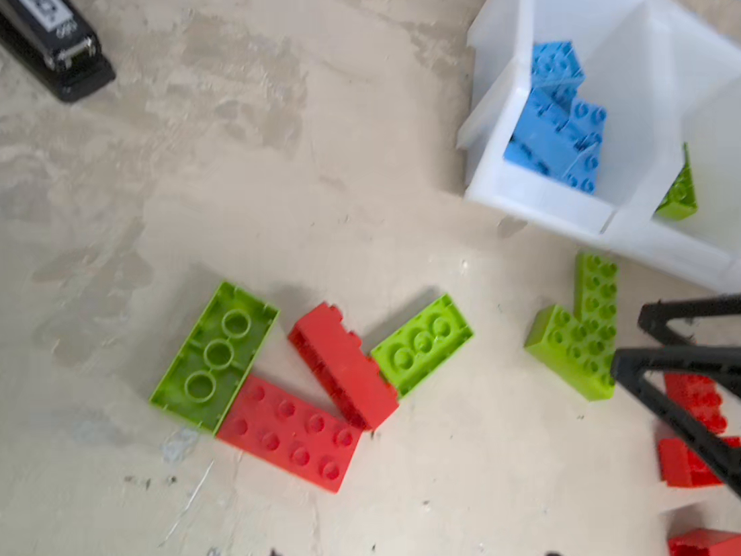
Query: Suppose the lime green lego seen at (677,207) and the lime green studded plastic brick seen at (203,381) swapped spots. In the image, which side of the lime green studded plastic brick seen at (203,381) would the lime green lego seen at (677,207) then be on: right or left?
Result: Left
Query: In a pixel editor, which arrow, right or left, would you hold to drag a marker placed on the lime green lego seen at (677,207) over to the lime green studded plastic brick seen at (203,381)?
Result: Left
